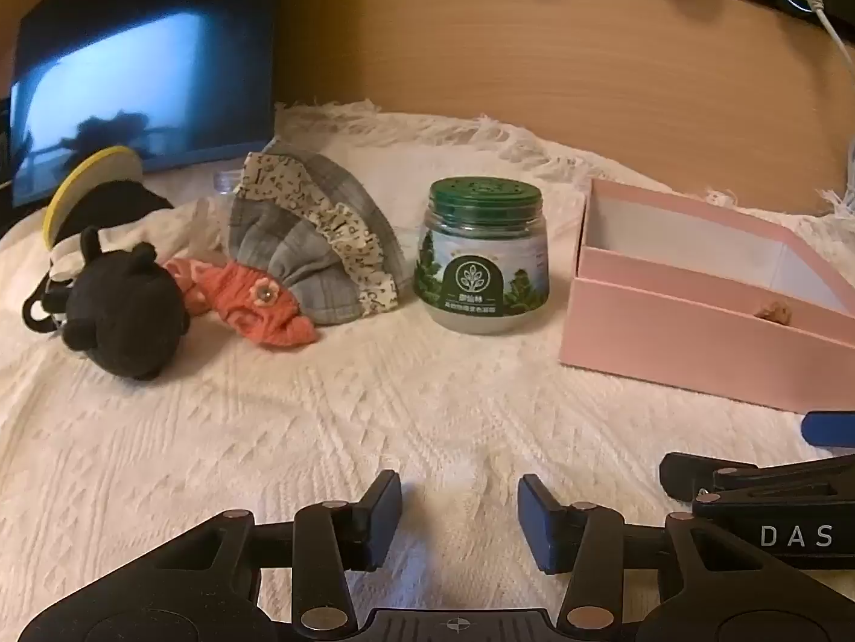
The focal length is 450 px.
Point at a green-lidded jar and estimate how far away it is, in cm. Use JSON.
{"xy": [483, 247], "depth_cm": 23.4}
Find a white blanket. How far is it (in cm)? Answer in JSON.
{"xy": [91, 468], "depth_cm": 16.5}
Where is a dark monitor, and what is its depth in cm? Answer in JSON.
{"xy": [161, 67], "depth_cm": 33.6}
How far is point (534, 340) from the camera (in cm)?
26.3
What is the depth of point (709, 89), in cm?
32.8
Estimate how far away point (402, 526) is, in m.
0.158
